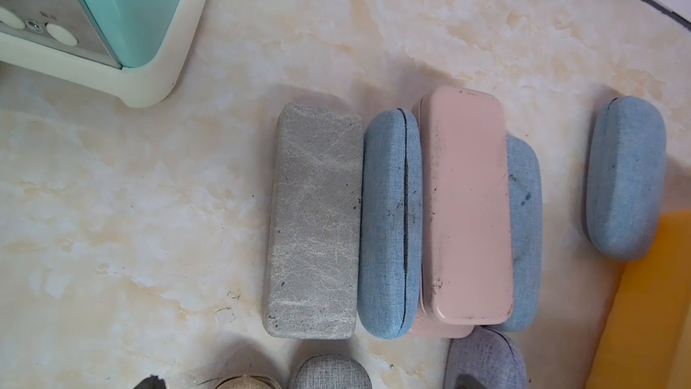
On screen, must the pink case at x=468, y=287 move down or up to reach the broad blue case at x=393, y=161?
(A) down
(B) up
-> (B) up
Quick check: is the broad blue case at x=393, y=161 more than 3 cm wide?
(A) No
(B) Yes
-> (B) Yes
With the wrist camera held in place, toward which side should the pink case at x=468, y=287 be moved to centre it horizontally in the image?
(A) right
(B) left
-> (B) left
